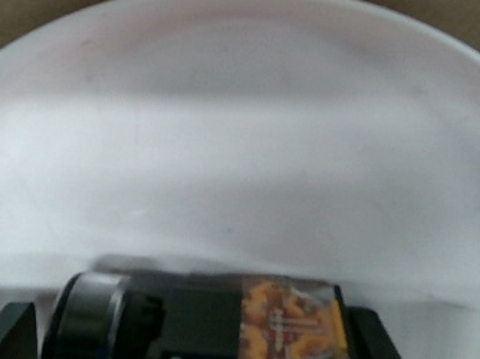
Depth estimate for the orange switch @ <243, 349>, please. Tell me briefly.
4.6 inches.
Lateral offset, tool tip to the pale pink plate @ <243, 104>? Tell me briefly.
Roughly 0.5 inches right for the pale pink plate @ <243, 104>.
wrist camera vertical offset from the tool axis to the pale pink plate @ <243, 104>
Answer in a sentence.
Nudge it 2.6 inches up.
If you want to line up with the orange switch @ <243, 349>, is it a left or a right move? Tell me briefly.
My answer: right.
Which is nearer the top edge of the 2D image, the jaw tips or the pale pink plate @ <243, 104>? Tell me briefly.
The pale pink plate @ <243, 104> is closer to the top edge than the jaw tips.
